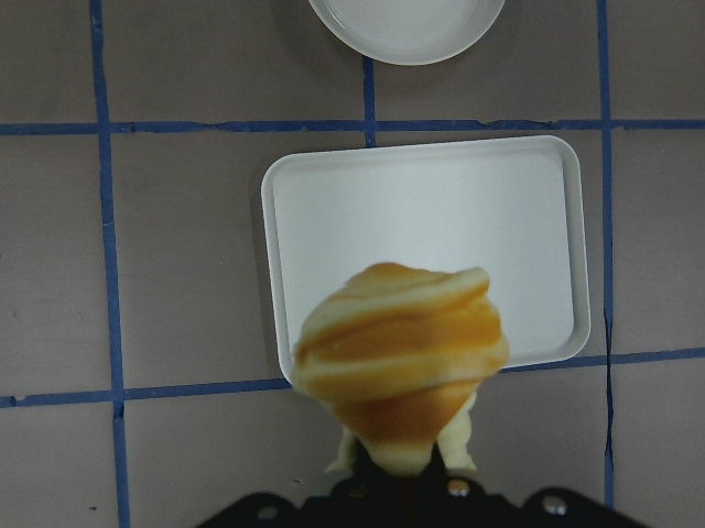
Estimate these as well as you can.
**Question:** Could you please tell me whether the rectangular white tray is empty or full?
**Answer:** It is empty.

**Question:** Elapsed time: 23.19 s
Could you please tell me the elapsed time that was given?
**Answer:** The elapsed time given is 23.19 s.

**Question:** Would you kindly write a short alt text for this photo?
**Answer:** A gripper holds a bread-like item above a white tray on a surface marked with blue tape.

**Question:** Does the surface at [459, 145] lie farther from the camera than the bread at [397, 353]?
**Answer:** yes

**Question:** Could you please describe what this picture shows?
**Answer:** Seen from above, a dark gripper holds a golden-brown and cream bread-like item over a rectangular white tray, with part of a round white dish at the top and a grid of blue tape on the brownish-grey surface.

